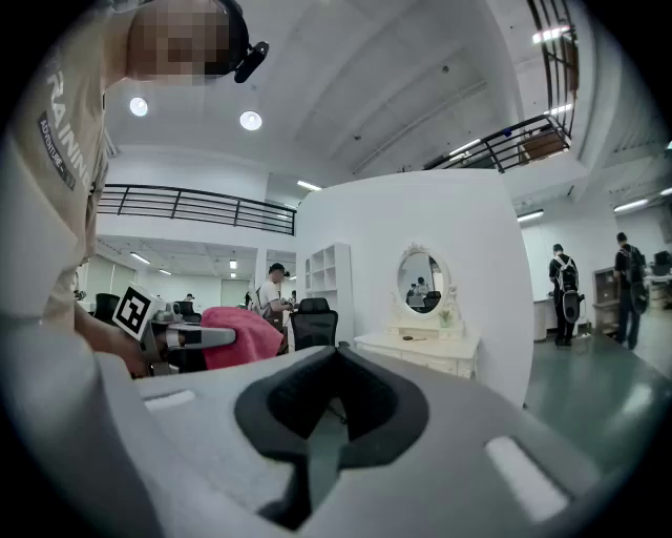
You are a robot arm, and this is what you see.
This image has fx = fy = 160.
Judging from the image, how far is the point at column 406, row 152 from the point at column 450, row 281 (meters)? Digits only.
5.56
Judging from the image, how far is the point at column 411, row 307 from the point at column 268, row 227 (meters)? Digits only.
3.91
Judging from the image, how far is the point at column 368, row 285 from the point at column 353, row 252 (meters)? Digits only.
0.55
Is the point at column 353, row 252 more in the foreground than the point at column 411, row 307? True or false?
false
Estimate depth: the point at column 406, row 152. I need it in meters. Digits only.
4.57
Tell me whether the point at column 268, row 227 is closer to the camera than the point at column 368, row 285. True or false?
false
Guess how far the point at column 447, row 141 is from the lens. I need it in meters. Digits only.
3.80
